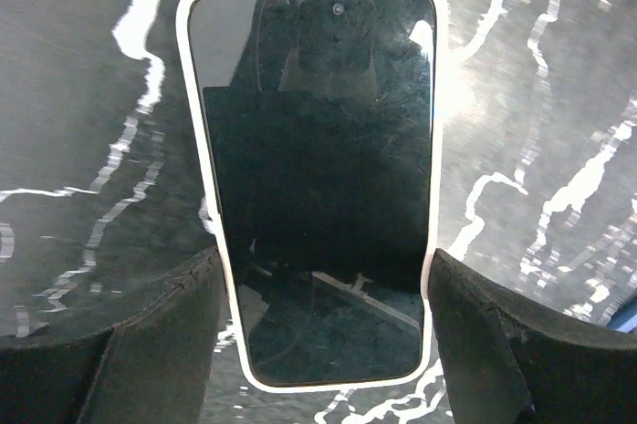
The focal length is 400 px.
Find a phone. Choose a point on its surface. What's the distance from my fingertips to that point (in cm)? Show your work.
Where the fingertips would meet: pixel (326, 256), depth ≈ 14.9 cm
Phone: pixel (318, 128), depth ≈ 12.0 cm
Ahead = object depth − fingertip depth = 12.0 − 14.9 = -2.9 cm
Right of the fingertips ≈ -0.2 cm
Down from the fingertips ≈ -4.2 cm
Distance = √(ahead² + right² + down²) = √((-2.9)² + (-0.2)² + (-4.2)²) = 5.1 cm
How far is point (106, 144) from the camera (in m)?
0.126
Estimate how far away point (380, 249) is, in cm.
13.6
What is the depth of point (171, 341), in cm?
9.5
